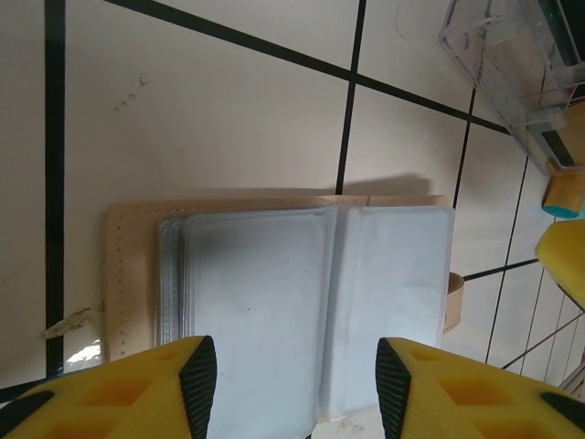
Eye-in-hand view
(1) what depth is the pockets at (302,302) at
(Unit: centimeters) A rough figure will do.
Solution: About 13 cm from the camera.
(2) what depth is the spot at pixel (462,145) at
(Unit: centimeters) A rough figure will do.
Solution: About 21 cm from the camera.
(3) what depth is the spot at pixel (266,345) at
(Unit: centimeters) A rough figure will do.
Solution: About 13 cm from the camera.
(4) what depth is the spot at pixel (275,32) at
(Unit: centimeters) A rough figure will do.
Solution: About 12 cm from the camera.
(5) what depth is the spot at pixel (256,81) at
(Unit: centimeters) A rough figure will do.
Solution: About 12 cm from the camera.
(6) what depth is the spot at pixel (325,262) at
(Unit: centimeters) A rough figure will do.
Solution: About 14 cm from the camera.
